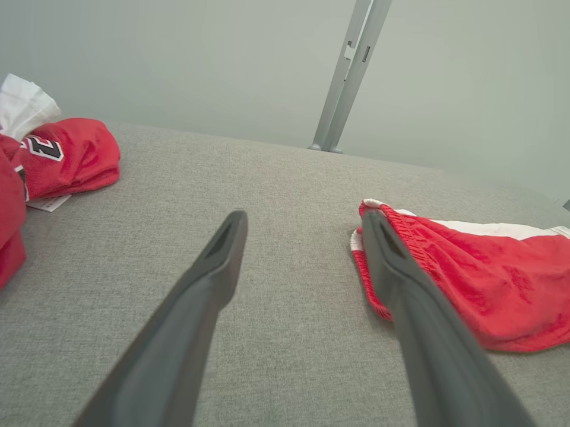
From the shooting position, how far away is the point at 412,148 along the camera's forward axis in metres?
0.830

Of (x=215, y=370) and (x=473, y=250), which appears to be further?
(x=473, y=250)

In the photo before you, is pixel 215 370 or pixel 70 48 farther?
pixel 70 48

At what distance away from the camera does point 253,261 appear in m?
0.257

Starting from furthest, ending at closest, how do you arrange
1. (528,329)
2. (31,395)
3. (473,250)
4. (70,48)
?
(70,48)
(473,250)
(528,329)
(31,395)

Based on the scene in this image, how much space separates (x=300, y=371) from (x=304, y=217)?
158mm

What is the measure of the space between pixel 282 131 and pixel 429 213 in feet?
1.529

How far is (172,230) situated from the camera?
0.263 meters

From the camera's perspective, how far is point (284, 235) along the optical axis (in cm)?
28.9

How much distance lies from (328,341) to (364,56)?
0.658 metres

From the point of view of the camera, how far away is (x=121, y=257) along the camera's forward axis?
23.3 cm

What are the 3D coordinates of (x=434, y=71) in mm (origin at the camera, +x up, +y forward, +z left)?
(356, 694, -375)

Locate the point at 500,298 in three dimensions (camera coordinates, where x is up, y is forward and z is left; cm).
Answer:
(-7.5, 24.8, -19.0)

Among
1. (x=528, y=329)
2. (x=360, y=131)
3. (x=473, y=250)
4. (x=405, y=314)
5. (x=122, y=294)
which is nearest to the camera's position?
(x=405, y=314)

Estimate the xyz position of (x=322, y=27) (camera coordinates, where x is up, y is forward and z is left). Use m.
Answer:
(0.400, 0.599, -0.081)

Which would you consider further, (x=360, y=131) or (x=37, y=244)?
(x=360, y=131)

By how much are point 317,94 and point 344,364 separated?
0.630 m

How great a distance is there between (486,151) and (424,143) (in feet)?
0.703

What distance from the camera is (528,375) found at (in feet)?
0.776

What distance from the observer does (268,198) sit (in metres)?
0.329

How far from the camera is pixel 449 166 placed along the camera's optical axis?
2.889 feet

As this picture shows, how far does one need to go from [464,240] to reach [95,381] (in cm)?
33.2

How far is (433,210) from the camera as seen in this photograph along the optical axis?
1.285ft
